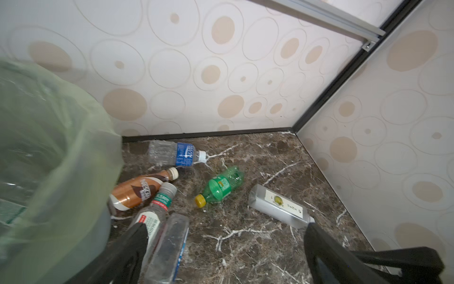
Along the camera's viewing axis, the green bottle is 0.43 meters out.
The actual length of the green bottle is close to 0.15 meters.
